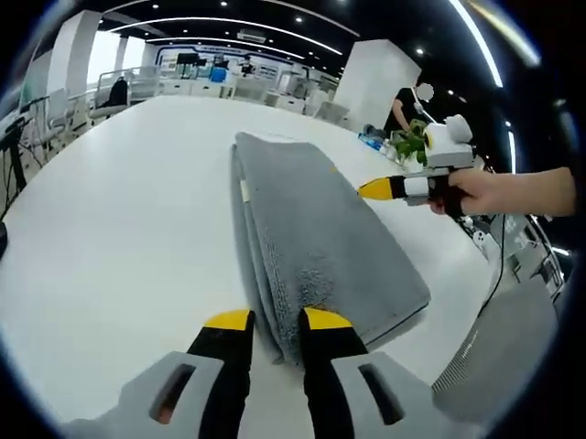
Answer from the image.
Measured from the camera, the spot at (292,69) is 431.1 centimetres away.
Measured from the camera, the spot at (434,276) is 20.6 centimetres away.
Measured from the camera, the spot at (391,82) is 234.9 centimetres away.
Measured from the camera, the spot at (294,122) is 68.9 centimetres away.
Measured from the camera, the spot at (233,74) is 233.9 centimetres away.
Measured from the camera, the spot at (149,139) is 26.4 centimetres away.
